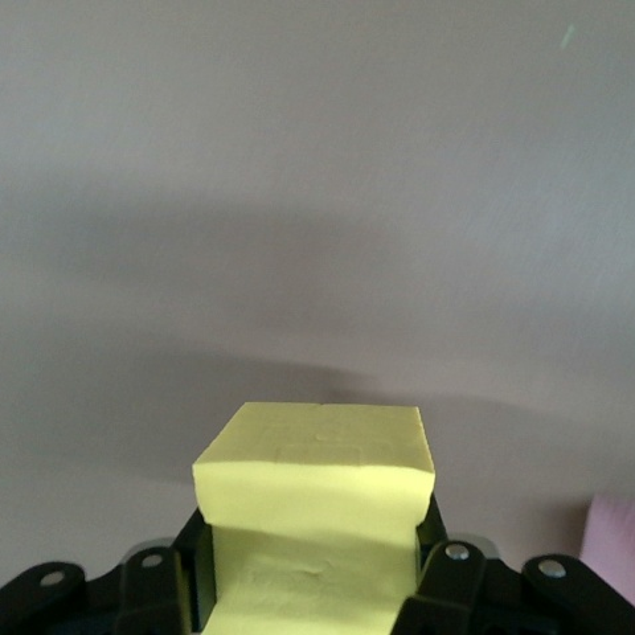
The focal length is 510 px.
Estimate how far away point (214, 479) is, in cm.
13.2
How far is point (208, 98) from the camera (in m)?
0.212
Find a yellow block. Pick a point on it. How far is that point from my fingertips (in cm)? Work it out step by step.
Where the fingertips would meet: pixel (320, 506), depth ≈ 16.4 cm
Yellow block: pixel (314, 492), depth ≈ 13.1 cm
Ahead = object depth - fingertip depth = 13.1 - 16.4 = -3.3 cm
Right of the fingertips ≈ 0.1 cm
Down from the fingertips ≈ -1.5 cm
Straight-line distance = √(ahead² + right² + down²) = √((-3.3)² + 0.1² + (-1.5)²) = 3.6 cm
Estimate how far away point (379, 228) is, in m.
0.219
